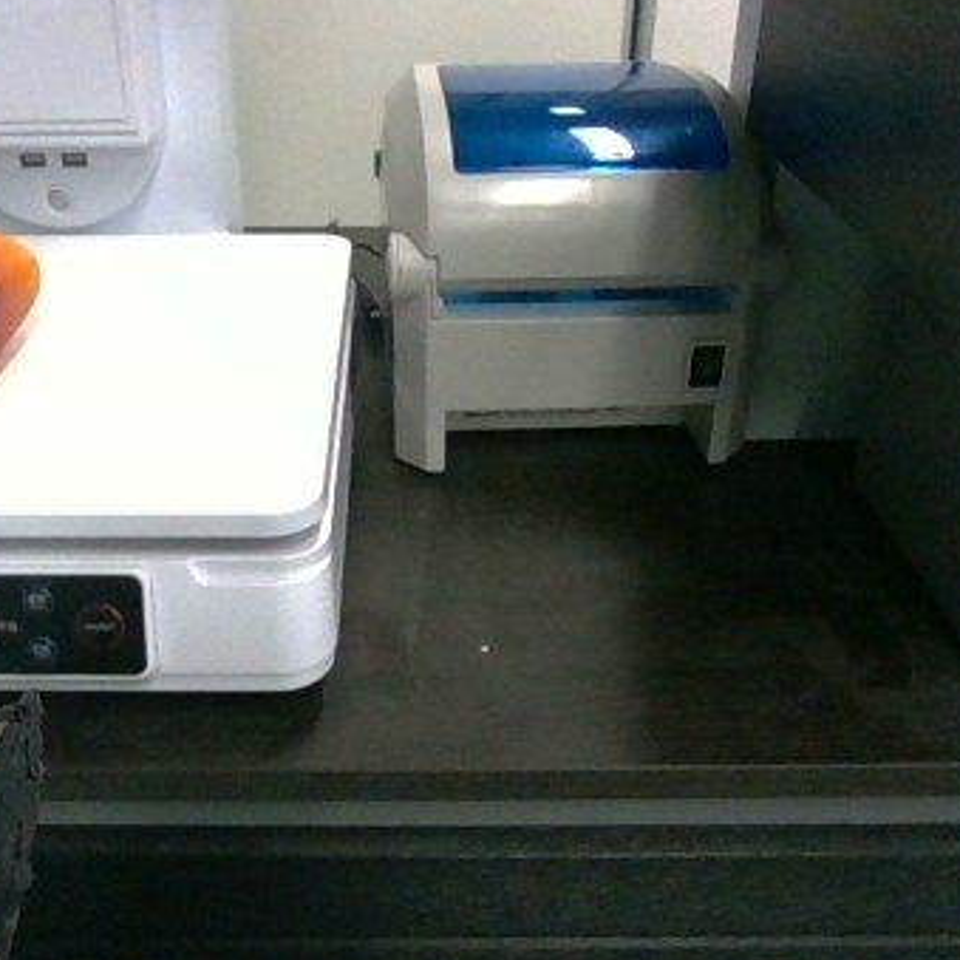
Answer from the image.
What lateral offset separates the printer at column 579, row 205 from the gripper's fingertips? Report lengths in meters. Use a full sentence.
Compared with the fingertips, the printer at column 579, row 205 sits off to the side by 0.065 meters right.
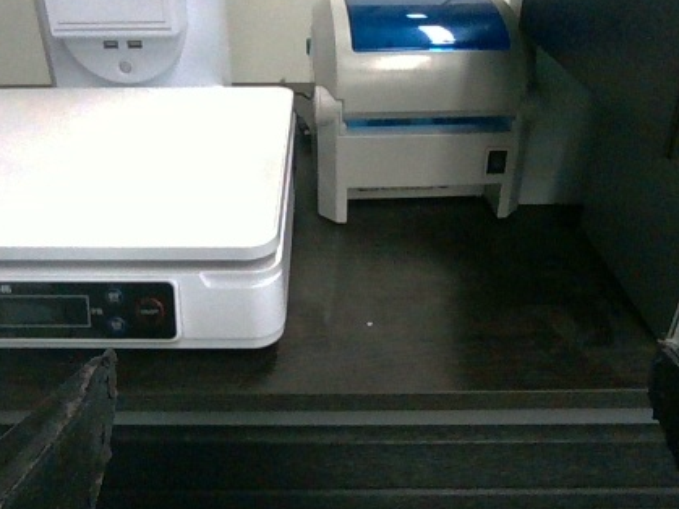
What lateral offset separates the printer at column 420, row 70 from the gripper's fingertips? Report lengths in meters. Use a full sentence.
Compared with the fingertips, the printer at column 420, row 70 sits off to the side by 0.063 meters right.
